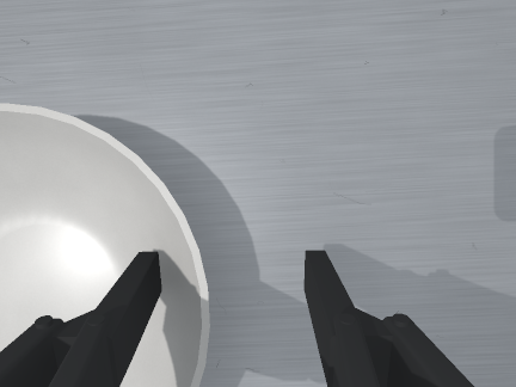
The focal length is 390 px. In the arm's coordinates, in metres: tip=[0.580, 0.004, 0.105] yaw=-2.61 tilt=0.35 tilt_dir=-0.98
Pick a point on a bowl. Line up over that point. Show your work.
Bowl: at (62, 251)
Where the gripper would land: (235, 266)
Offset right in the image ≈ -0.079 m
Offset up in the image ≈ 0.008 m
Image right, in the arm's axes = (cos(yaw), sin(yaw)) = (cos(-2.61), sin(-2.61)) = (-0.862, -0.507)
Image up, in the arm's axes = (-sin(yaw), cos(yaw)) = (0.507, -0.862)
Move = offset right × image right + offset up × image up = -0.079 × (-0.862, -0.507) + 0.008 × (0.507, -0.862) = (0.072, 0.033) m
Target = tip + move = (0.580, 0.004) + (0.072, 0.033) = (0.652, 0.037) m
Distance to move = √(0.072² + 0.033²) = 0.079 m
Lined up already (within 0.02 m)? 0.079 ≥ 0.02, so no
